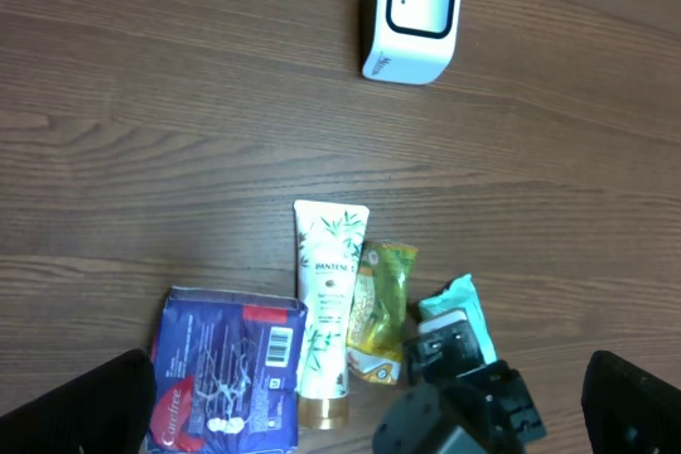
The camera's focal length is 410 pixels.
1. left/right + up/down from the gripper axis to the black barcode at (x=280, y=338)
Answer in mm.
Left by 70 mm and down by 166 mm
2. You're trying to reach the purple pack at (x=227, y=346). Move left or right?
Left
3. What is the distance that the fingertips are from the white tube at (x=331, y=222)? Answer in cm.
Approx. 32.1 cm
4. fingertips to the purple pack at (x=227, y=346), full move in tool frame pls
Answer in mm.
Left by 111 mm, down by 162 mm and forward by 188 mm
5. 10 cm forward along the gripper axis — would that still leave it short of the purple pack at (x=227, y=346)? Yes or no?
Yes
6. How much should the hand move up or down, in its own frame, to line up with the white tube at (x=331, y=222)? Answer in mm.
Down by 104 mm
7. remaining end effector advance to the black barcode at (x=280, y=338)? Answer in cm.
Approx. 20.3 cm
